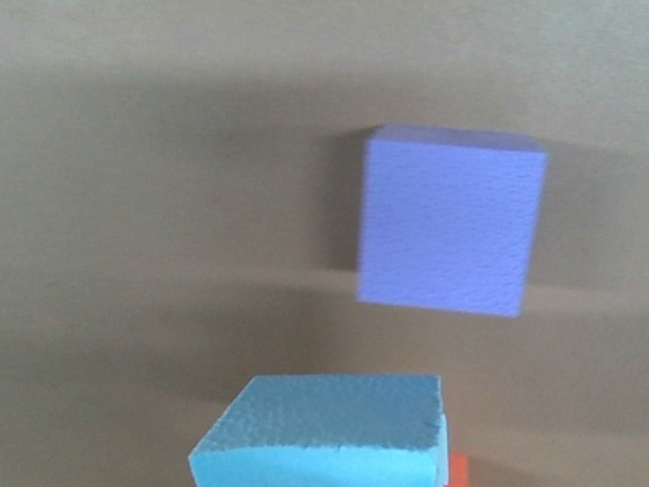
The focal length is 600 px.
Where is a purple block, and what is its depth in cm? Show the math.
Pixel: (450, 194)
Edge pixels: (362, 211), (534, 227)
Span in pixels = sqrt((534 - 362)**2 + (227 - 211)**2) = 173 px
Real span ~ 6.1 cm
Distance = focal length * real span / span in pixels = 600 * 6.1 / 173 = 21.2 cm
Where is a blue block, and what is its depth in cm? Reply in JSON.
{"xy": [321, 470], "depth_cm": 14.0}
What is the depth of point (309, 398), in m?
0.170
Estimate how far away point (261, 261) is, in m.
0.294
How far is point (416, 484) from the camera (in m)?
0.137
